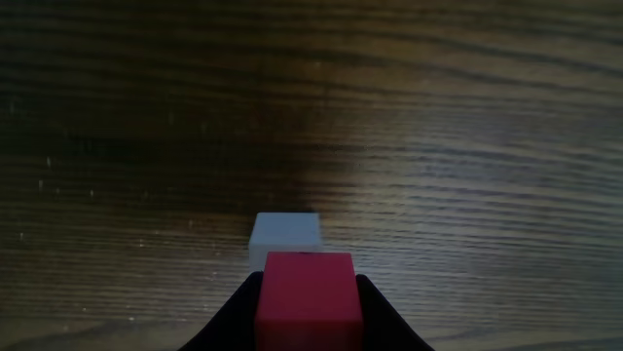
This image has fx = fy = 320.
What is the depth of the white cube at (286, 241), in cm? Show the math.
Physical span ≈ 2.6 cm
Edges: (249, 241), (320, 241)
Apparent span = 320 - 249 = 71 px
Distance from the camera = focal length * physical span / apparent span = 320 * 2.6 / 71 = 11.7 cm
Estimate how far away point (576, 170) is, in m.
0.13
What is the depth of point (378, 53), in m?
0.12
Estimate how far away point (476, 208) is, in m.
0.14
